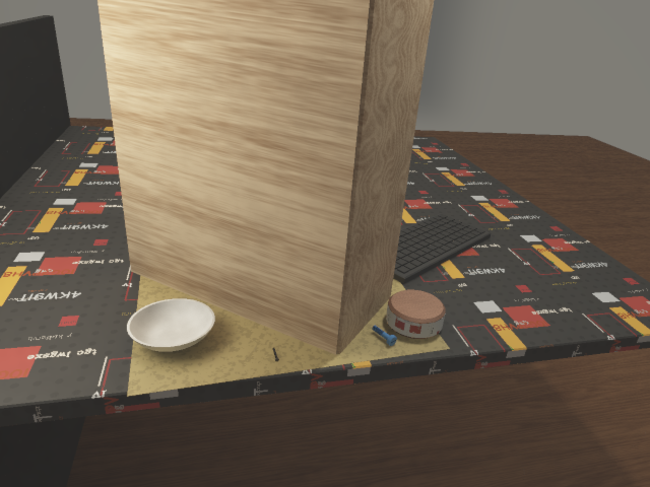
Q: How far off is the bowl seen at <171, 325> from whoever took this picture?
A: 690 millimeters
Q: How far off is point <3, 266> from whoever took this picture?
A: 809 millimeters
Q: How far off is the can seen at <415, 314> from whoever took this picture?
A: 692 millimeters
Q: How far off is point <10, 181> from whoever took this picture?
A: 1093 millimeters
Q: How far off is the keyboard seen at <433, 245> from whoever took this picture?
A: 940 millimeters
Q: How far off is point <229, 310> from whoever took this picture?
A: 733 millimeters
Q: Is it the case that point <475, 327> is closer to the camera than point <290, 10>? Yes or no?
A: no
